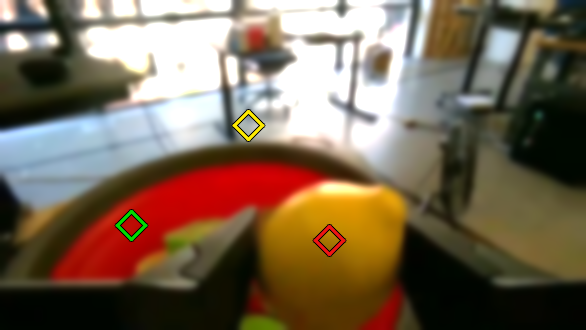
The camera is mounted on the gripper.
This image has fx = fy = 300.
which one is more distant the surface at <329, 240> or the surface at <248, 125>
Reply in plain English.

I think the surface at <248, 125>.

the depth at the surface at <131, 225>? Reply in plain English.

The surface at <131, 225> sits about 19 cm away.

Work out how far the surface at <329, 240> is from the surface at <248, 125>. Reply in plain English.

Roughly 279 cm in a straight line.

